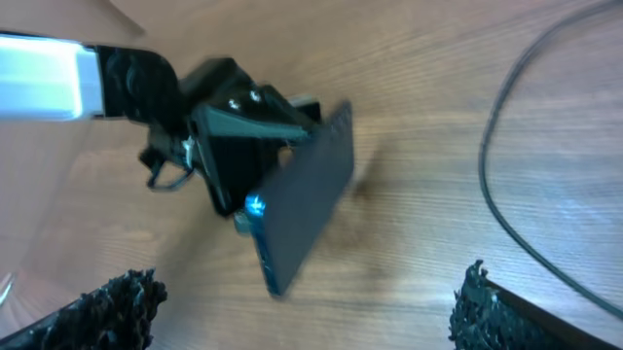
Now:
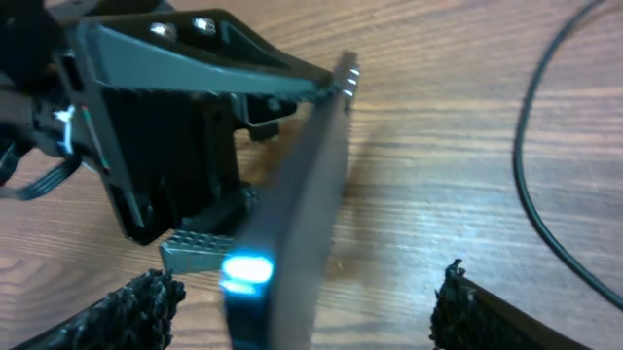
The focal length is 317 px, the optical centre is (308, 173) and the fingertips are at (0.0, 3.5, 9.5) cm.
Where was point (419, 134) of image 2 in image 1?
[415, 143]
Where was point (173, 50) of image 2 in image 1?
[240, 117]
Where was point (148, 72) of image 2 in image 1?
[228, 128]
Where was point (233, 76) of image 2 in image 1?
[267, 129]
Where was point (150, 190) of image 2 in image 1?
[229, 186]
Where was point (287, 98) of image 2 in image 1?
[291, 137]
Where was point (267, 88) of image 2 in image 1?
[283, 135]
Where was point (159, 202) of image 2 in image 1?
[236, 191]
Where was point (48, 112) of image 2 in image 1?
[178, 144]
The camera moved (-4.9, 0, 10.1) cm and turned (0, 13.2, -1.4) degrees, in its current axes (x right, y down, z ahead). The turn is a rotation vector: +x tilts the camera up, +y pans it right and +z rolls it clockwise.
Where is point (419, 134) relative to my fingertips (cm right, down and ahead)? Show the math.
Match in image 1: (415, 143)
Lens distortion: small
Corrected for the turn = (415, 143) rotated by (0, -13.2, 1.4) degrees = (339, 146)
Parallax in x = 339 - 419 = -80 px
Pixels from centre = 339 - 308 = 31 px
Depth = (focal length * move right - pixels from centre * move ahead) / parallax = (317 * (-4.9) - 31 * 10.1) / (-80) = (-1553.3 - 313.1) / (-80) = -1866.4 / (-80) = 23.3 cm
Right of the camera = (x - centre x) * depth / focal length = (419 - 308) * 23.3 / 317 = 8.2 cm
Down from the camera = (y - centre y) * depth / focal length = (134 - 173) * 23.3 / 317 = -2.9 cm
From the fingertips = (right, down, depth) - fingertips = (8.2, -2.9, 23.3) - (0.0, 3.5, 9.5) = (8.2, -6.4, 13.8) cm
Between the fingers? no
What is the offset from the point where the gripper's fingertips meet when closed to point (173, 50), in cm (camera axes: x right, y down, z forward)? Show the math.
Match in image 1: (240, 117)
Lens distortion: small
Corrected for the turn = (240, 117) rotated by (0, -13.2, 1.4) degrees = (160, 110)
Parallax in y = 110 - 50 = 60 px
Pixels from centre = 110 - 173 = -63 px
Depth = (focal length * move down - pixels from centre * move ahead) / parallax = (317 * 0 - (-63) * 10.1) / 60 = (0 - (-636.3)) / 60 = 636.3 / 60 = 10.6 cm
Right of the camera = (x - centre x) * depth / focal length = (173 - 308) * 10.6 / 317 = -4.5 cm
Down from the camera = (y - centre y) * depth / focal length = (50 - 173) * 10.6 / 317 = -4.1 cm
From the fingertips = (right, down, depth) - fingertips = (-4.5, -4.1, 10.6) - (0.0, 3.5, 9.5) = (-4.5, -7.6, 1.1) cm
Between the fingers? no
